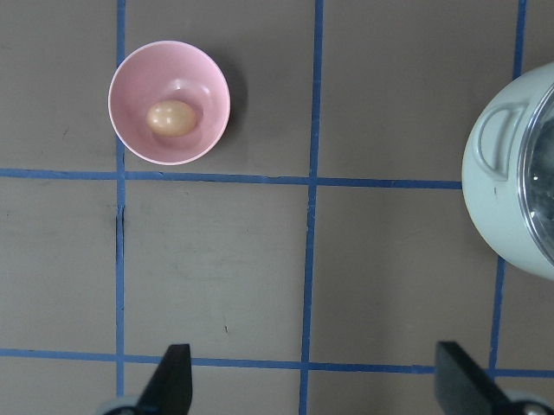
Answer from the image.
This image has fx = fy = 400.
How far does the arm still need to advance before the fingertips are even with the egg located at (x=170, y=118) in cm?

Something like 32 cm.

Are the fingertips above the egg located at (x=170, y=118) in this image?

No.

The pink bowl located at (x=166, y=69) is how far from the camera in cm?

I'd estimate 47 cm.

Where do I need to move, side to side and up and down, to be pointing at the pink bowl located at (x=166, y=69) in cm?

Move 14 cm left and 19 cm up.

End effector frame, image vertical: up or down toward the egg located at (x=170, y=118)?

Move the hand up.

